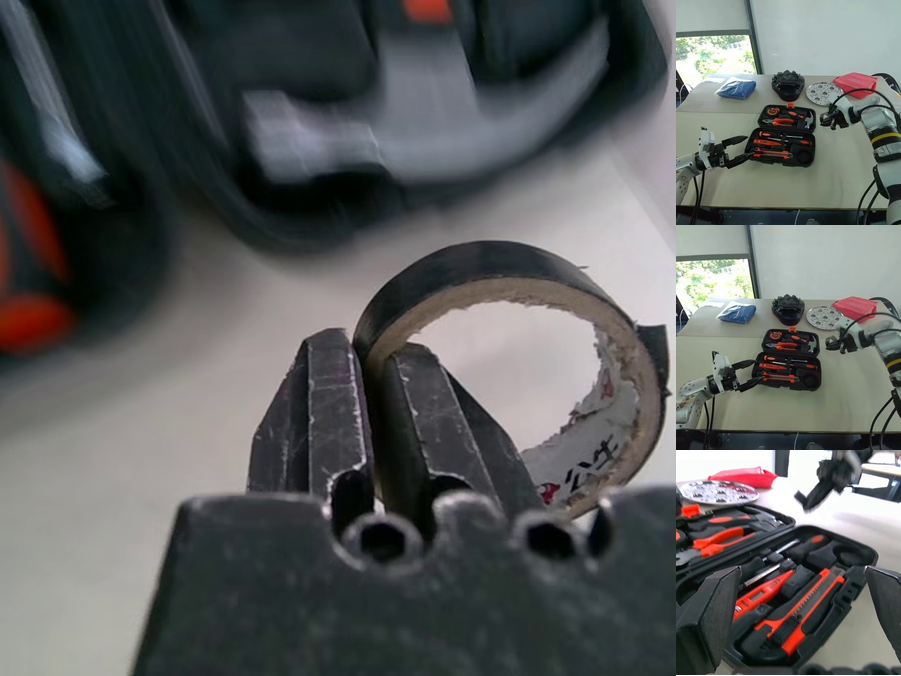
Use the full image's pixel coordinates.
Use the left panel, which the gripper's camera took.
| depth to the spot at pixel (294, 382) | 8 centimetres |
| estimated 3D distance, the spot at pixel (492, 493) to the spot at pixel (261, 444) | 3 centimetres |
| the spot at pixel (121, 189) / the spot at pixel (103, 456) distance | 8 centimetres |
